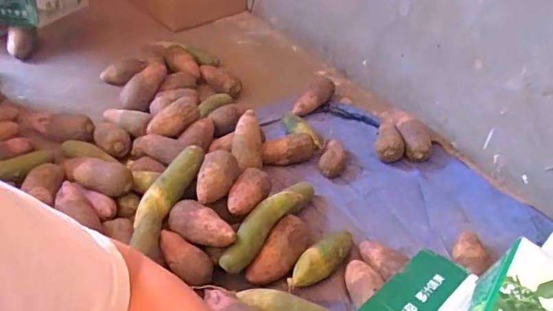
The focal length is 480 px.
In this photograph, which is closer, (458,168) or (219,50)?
(458,168)

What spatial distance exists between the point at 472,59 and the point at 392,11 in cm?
26.5

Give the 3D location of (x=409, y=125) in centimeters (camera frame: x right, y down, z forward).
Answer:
(34.2, -7.9, 123.3)

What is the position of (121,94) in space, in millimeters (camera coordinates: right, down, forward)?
(-420, -165, 1298)

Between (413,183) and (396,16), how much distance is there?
468 millimetres

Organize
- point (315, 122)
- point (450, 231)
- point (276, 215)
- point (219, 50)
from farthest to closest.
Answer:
point (219, 50)
point (315, 122)
point (450, 231)
point (276, 215)

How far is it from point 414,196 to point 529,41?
427 mm

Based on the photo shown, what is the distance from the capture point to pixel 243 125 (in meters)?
1.11

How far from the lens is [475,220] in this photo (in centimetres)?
105.4

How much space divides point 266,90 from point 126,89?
1.510 feet

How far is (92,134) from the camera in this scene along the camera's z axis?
3.679 ft

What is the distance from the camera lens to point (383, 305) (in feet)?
2.49

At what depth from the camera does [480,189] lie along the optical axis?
1.18 m

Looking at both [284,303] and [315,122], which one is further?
[315,122]

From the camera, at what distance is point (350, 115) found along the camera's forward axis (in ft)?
4.47

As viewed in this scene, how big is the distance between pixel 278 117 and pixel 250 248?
52.6 centimetres

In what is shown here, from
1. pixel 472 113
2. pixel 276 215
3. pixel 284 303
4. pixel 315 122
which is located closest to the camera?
pixel 284 303

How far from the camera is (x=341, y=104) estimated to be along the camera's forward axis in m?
1.38

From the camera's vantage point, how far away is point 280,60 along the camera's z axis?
1.56 metres

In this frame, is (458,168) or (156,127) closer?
(156,127)

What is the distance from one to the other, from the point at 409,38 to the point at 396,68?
0.09m

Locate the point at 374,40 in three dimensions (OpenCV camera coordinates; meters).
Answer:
(0.287, -0.335, 1.396)

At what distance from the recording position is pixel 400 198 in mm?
1123
